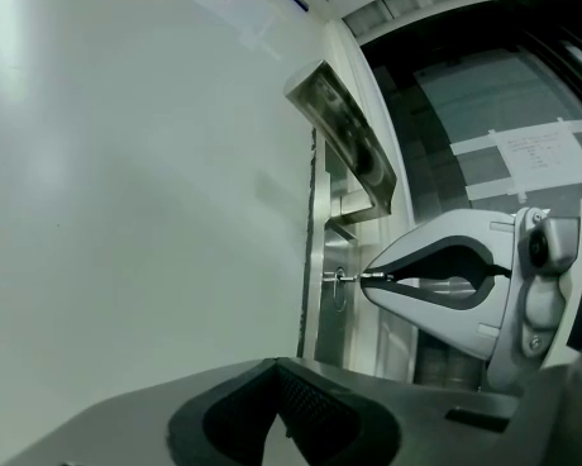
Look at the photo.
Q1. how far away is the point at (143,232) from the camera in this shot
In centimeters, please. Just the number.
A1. 7.3

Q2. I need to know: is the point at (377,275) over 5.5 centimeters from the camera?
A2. Yes.

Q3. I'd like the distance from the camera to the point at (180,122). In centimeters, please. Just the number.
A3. 9.7

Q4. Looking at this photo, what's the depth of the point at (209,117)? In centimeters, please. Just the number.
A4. 11.3

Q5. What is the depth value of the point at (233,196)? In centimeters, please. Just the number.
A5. 11.5

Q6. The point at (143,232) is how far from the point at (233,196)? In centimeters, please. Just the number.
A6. 5.6

